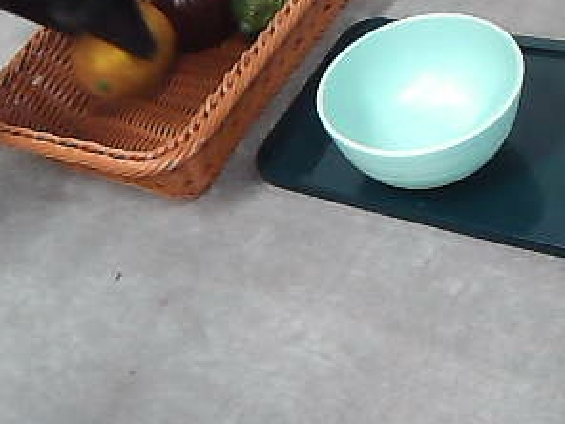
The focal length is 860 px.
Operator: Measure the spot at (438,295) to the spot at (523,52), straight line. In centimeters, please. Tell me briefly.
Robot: About 19.8 cm.
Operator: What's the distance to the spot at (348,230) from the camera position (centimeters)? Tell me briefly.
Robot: Roughly 51.7 cm from the viewpoint.
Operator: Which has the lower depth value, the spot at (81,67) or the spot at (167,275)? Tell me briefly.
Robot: Closer: the spot at (167,275)
